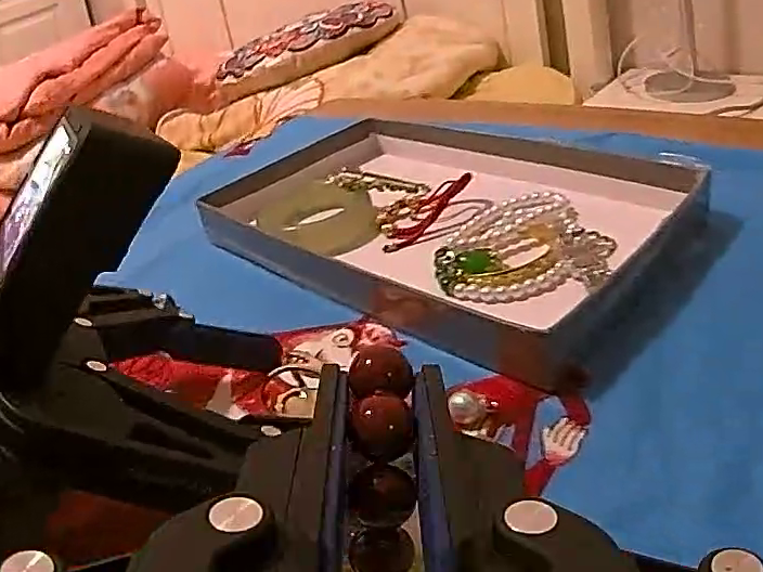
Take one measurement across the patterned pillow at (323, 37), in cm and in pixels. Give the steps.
Actual size ≈ 37.2 cm
Opposite edges: (217, 84), (394, 7)
Apparent size = √((394 - 217)² + (84 - 7)²) = 193 px
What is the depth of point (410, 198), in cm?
44.5
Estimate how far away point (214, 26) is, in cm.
182.3
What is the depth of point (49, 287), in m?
0.170
